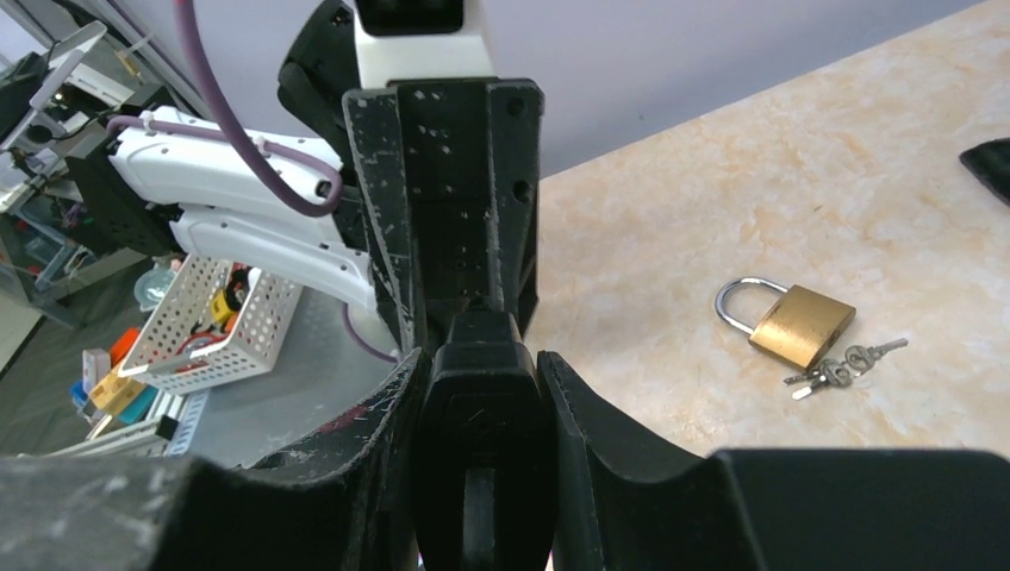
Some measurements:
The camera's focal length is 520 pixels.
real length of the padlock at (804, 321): 10.5 cm
